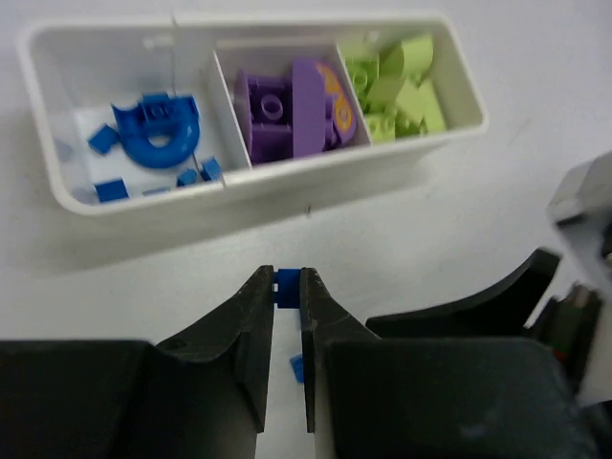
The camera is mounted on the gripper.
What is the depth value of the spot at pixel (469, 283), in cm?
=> 30.7cm
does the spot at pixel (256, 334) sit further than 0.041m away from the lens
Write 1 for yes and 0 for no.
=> 1
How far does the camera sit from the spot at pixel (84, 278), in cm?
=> 20.8cm
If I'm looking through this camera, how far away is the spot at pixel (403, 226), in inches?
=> 11.6in
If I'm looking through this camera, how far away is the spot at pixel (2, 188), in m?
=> 0.203m
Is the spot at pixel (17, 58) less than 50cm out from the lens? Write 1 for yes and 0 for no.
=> 1
